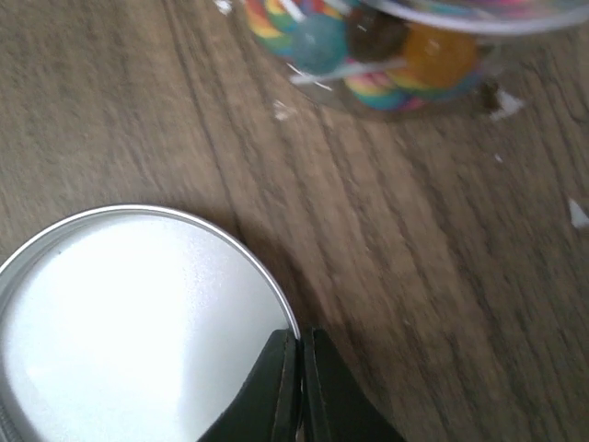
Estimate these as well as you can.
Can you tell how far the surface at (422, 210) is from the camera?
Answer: around 10.1 centimetres
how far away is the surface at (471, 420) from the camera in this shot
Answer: around 10.1 centimetres
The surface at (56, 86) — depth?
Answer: around 9.9 centimetres
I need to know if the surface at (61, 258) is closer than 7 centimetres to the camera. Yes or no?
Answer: no
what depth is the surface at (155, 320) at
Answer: around 9.7 centimetres
